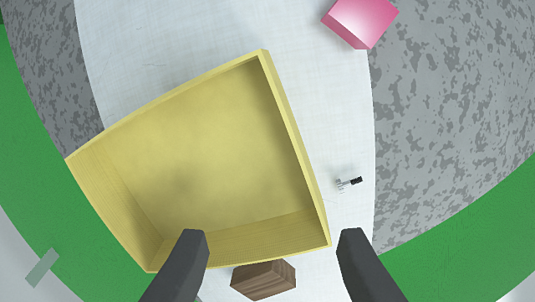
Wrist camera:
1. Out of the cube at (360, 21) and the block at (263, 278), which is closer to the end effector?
the cube
